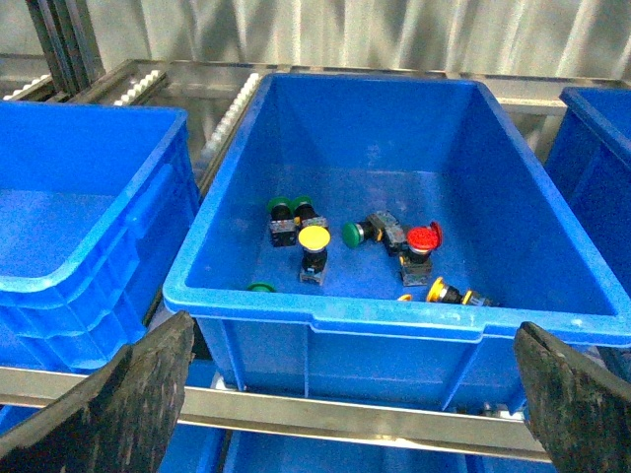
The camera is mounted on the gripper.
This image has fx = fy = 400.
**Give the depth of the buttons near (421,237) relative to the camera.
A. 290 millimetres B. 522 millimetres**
B.

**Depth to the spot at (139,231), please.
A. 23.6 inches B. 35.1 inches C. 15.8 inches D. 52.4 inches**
C.

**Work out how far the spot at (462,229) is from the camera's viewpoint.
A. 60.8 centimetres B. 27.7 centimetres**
A.

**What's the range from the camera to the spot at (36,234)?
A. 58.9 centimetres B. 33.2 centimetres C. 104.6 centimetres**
A.

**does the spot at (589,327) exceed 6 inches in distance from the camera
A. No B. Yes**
B.

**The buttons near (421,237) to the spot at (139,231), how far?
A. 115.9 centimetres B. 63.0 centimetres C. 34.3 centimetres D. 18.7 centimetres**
C.

